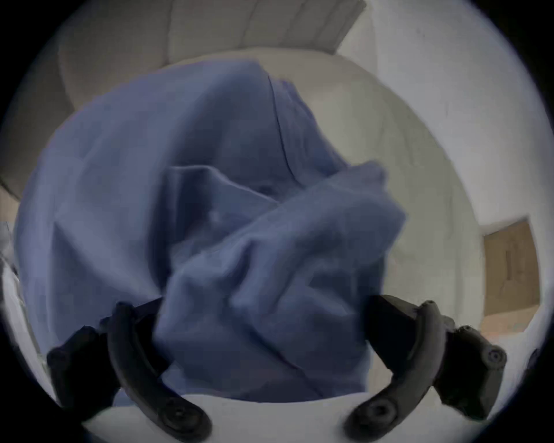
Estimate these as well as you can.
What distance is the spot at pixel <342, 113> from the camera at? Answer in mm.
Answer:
193mm.
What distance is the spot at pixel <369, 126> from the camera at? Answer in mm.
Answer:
212mm.
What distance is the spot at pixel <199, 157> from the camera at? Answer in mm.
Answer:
109mm.
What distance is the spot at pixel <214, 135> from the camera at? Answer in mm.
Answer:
111mm.
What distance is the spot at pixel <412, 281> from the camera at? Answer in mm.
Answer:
137mm.
